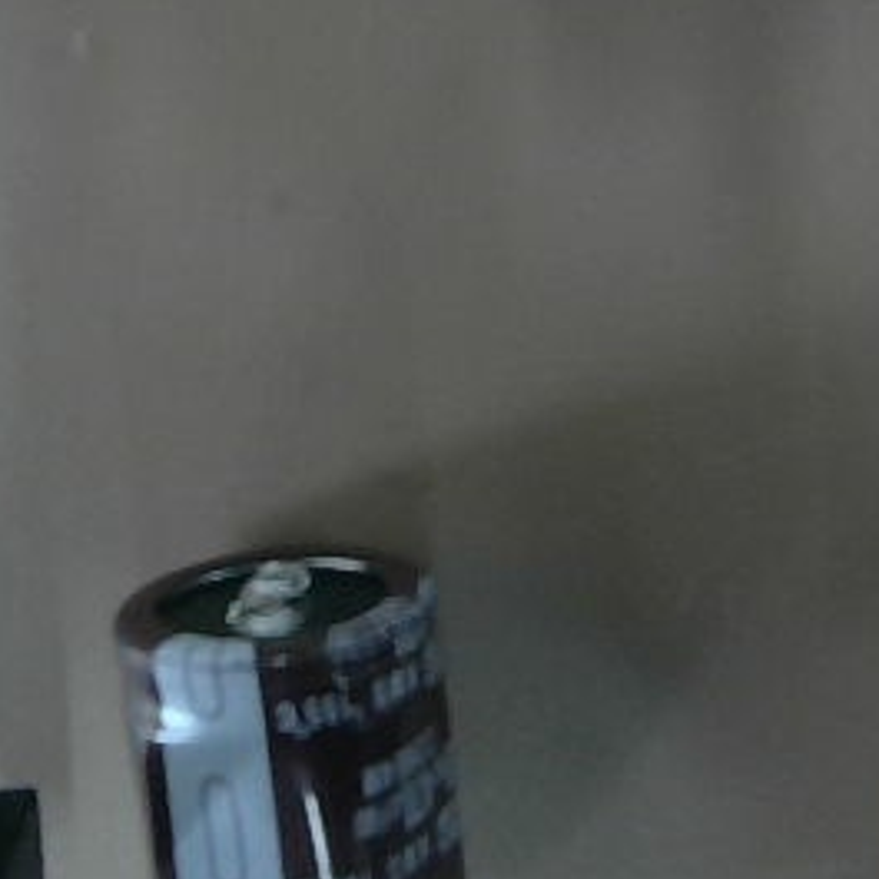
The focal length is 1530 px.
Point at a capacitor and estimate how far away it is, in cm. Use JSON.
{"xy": [283, 671], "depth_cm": 13.0}
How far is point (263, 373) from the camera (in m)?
0.16
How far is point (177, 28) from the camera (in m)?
0.15
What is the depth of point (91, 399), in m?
0.16
